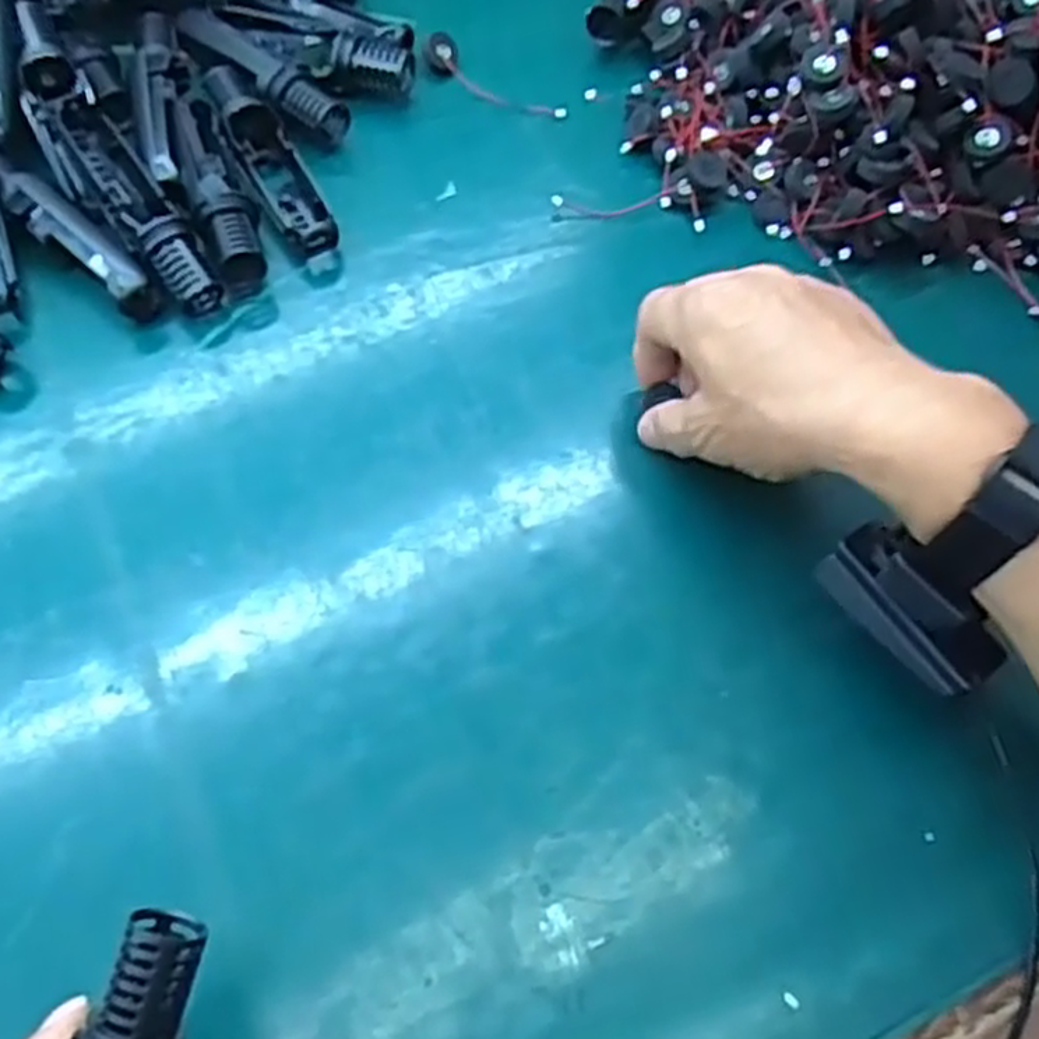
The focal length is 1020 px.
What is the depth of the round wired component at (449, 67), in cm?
57.0
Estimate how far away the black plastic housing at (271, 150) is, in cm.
52.2
